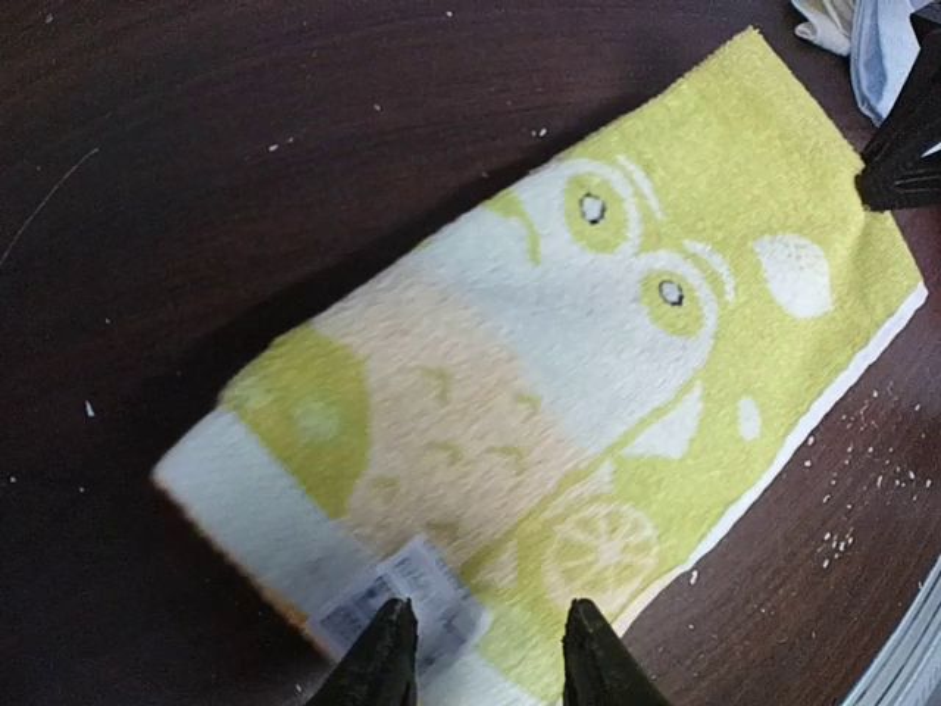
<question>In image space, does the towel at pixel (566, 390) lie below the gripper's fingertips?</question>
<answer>no</answer>
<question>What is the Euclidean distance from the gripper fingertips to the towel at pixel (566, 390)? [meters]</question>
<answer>roughly 0.060 m</answer>
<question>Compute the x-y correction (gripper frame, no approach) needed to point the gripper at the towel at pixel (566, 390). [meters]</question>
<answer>right: 0.020 m and up: 0.030 m</answer>
